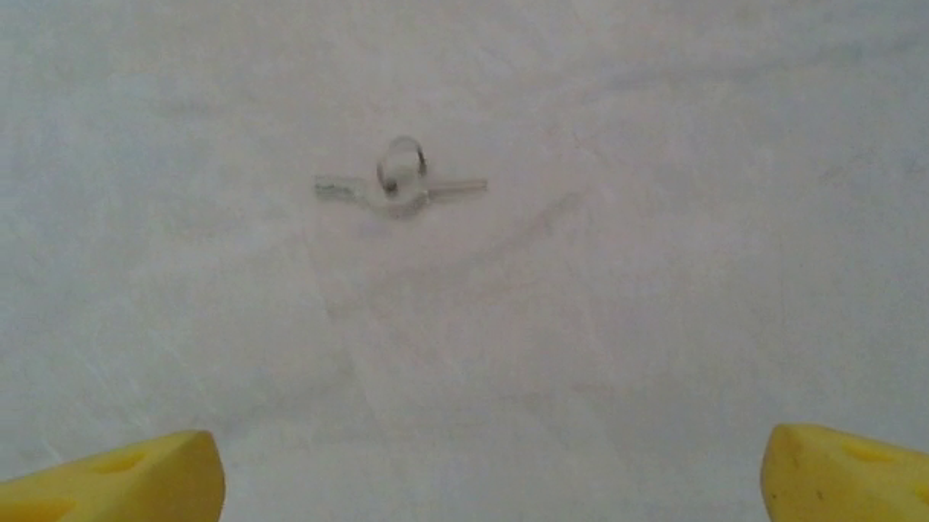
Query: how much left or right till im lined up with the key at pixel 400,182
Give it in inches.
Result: 1.3 in left
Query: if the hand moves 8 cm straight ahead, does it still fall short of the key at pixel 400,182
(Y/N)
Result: Y
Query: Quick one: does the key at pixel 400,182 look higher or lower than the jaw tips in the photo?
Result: higher
